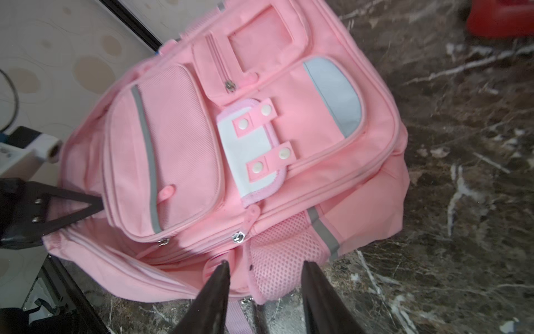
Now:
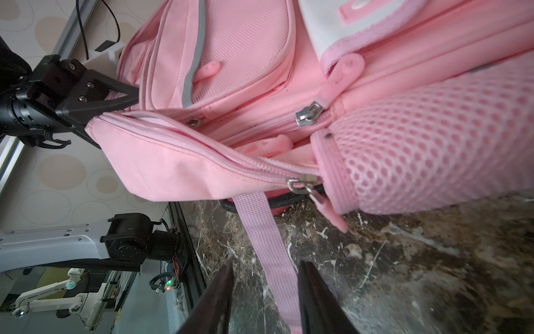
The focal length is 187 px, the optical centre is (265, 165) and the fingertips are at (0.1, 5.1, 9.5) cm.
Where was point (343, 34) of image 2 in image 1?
[250, 189]
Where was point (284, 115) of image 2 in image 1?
[225, 235]
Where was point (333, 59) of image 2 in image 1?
[246, 204]
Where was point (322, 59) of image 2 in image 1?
[241, 199]
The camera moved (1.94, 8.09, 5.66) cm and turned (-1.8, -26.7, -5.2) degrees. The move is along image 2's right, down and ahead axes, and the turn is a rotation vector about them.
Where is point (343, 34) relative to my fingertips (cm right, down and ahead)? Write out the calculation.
In image 1: (250, 189)
Lens distortion: small
Without the rotation = (250, 189) rotated by (1.8, 26.7, 5.2) degrees = (339, 187)
Shift in y = 187 - 34 = 153 px
Pixels from centre = 187 - 165 = 22 px
Depth = (focal length · move down - pixels from centre · move ahead) / shift = (187 · 8.09 - 22 · 5.66) / 153 = (1512.83 - 124.52) / 153 = 1388.31 / 153 = 9.1 cm
Right of the camera ≈ 3.8 cm
Down from the camera ≈ -6.0 cm
Offset = (right, down, depth) - fingertips = (3.8, -6.0, 9.1) - (0.1, 5.1, 9.5) = (3.7, -11.1, -0.4) cm
Would the fingertips close on that exact spot? no
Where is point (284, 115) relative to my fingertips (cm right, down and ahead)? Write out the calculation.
In image 1: (225, 235)
Lens distortion: small, but non-square pixels can throw off triangulation
Depth ≈ 12.6 cm
Right of the camera ≈ 1.2 cm
Down from the camera ≈ -3.2 cm
Offset = (right, down, depth) - fingertips = (1.2, -3.2, 12.6) - (0.1, 5.1, 9.5) = (1.1, -8.3, 3.1) cm
Would the fingertips close on that exact spot? no
